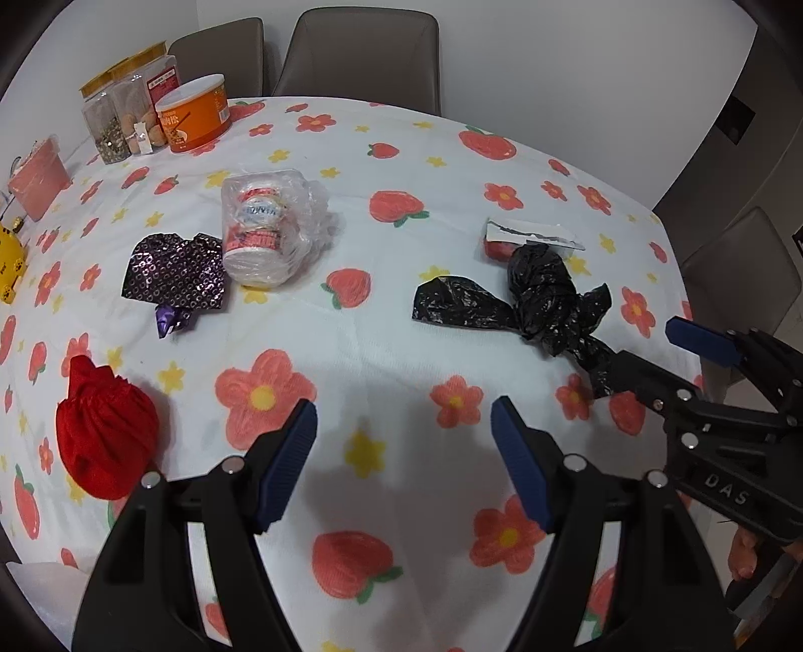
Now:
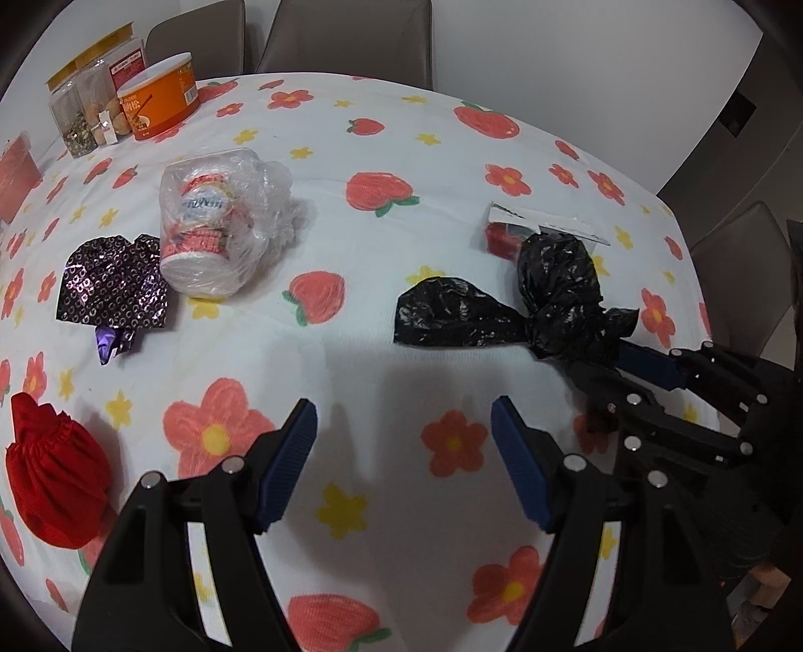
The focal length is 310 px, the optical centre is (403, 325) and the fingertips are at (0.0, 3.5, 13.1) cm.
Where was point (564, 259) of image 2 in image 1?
[546, 265]
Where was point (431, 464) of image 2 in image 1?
[438, 416]
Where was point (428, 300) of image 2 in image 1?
[439, 290]
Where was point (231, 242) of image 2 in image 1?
[284, 242]
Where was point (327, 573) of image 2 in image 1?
[349, 512]
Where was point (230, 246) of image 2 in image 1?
[283, 245]
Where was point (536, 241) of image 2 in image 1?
[523, 251]
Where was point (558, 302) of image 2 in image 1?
[542, 298]
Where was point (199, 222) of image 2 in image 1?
[259, 225]
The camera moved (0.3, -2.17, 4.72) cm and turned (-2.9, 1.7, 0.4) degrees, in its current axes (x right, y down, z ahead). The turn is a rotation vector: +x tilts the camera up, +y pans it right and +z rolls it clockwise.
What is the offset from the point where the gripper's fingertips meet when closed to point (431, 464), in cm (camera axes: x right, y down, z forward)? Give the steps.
Same point in image 1: (438, 416)
Lens distortion: too large to triangulate
Depth: about 14.4 cm
Right of the camera: about 1.4 cm
Down from the camera: about 7.0 cm
From the fingertips = (right, down, depth) - fingertips = (1.4, 7.0, 14.4) - (0.0, 3.5, 13.1) = (1.4, 3.5, 1.3) cm
Between the fingers? no
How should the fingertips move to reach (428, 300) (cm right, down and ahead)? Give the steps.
Same point in image 1: (439, 290)
Lens distortion: small
Corrected for the turn = (439, 290) rotated by (2.9, -1.7, -0.4) degrees = (430, 274)
Shift in y = 274 - 300 = -26 px
Pixels from centre = 274 - 325 = -51 px
Depth = (focal length * move down - pixels from centre * move ahead) / shift = (310 * (-2.17) - (-51) * 4.72) / (-26) = (-672.7 - (-240.72)) / (-26) = -431.98 / (-26) = 16.6 cm
Right of the camera = (x - centre x) * depth / focal length = (428 - 403) * 16.6 / 310 = 1.3 cm
Down from the camera = (y - centre y) * depth / focal length = (300 - 325) * 16.6 / 310 = -1.3 cm
From the fingertips = (right, down, depth) - fingertips = (1.3, -1.3, 16.6) - (0.0, 3.5, 13.1) = (1.3, -4.8, 3.5) cm
Between the fingers? no
